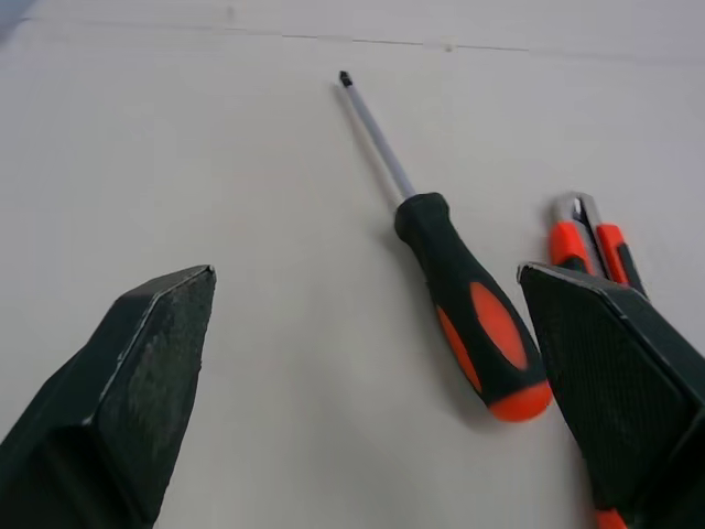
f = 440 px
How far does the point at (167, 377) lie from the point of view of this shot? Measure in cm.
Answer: approximately 7.1 centimetres
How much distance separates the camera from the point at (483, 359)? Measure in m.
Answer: approximately 0.145 metres
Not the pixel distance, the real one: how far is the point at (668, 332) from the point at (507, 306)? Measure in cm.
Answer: approximately 9.2 centimetres
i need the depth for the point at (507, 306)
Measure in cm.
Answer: approximately 15.4 centimetres
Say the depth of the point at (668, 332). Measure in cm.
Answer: approximately 6.2 centimetres
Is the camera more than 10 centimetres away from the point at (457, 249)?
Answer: yes
